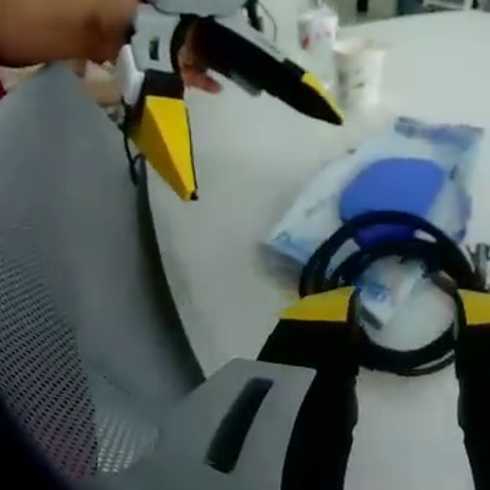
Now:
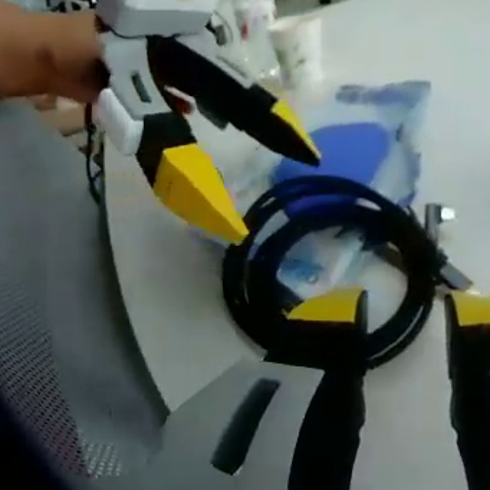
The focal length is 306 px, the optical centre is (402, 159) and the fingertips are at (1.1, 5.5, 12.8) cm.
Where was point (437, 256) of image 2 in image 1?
[485, 288]
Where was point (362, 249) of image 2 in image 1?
[423, 276]
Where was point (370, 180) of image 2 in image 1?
[425, 213]
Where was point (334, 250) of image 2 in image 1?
[398, 275]
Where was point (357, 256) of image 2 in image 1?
[418, 282]
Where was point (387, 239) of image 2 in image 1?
[441, 268]
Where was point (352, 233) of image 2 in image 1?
[414, 262]
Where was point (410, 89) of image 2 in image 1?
[464, 133]
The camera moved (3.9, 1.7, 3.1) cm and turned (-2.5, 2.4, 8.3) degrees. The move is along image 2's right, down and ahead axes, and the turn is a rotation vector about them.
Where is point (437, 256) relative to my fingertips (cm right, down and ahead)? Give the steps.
In image 1: (485, 288)
Lens distortion: too large to triangulate
Depth by eye ≈ 15.1 cm
Right of the camera ≈ 1.8 cm
Down from the camera ≈ 5.0 cm
From the fingertips = (right, down, depth) - fingertips = (1.8, 5.0, 15.1) - (1.1, 5.5, 12.8) = (0.7, -0.5, 2.3) cm
Between the fingers? no
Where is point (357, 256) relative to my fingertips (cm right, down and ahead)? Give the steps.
In image 1: (418, 282)
Lens distortion: too large to triangulate
Depth by eye ≈ 16.4 cm
Right of the camera ≈ -2.6 cm
Down from the camera ≈ 5.5 cm
From the fingertips = (right, down, depth) - fingertips = (-2.6, 5.5, 16.4) - (1.1, 5.5, 12.8) = (-3.7, 0.0, 3.6) cm
Between the fingers? no
